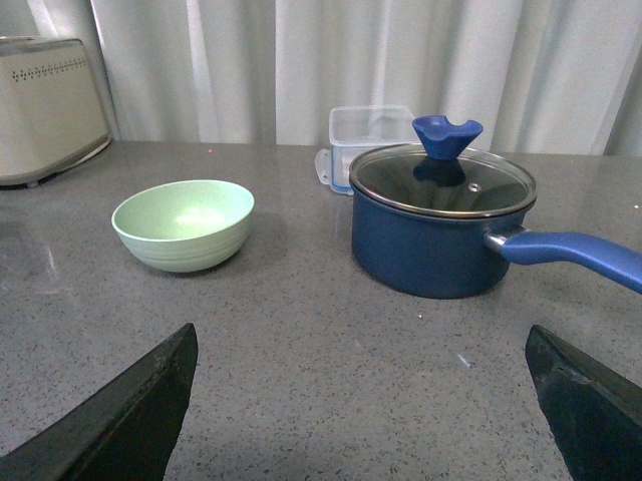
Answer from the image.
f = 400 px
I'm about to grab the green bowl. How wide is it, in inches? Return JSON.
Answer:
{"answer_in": 4.4}
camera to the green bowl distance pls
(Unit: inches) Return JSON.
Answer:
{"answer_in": 17.0}
